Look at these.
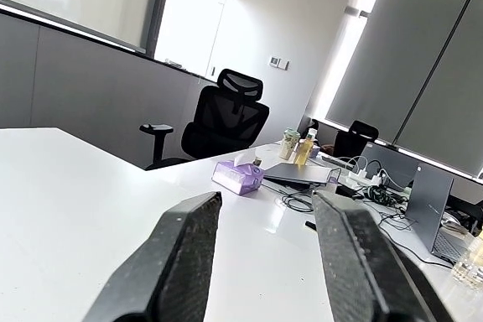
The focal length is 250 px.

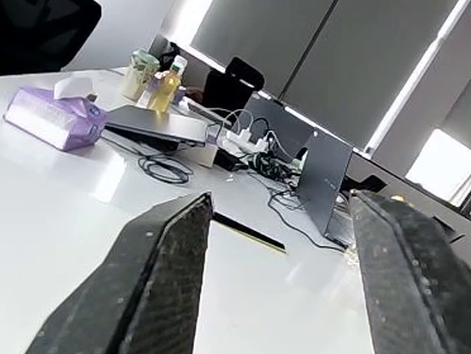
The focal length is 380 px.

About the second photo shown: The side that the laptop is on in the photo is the right.
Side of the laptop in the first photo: right.
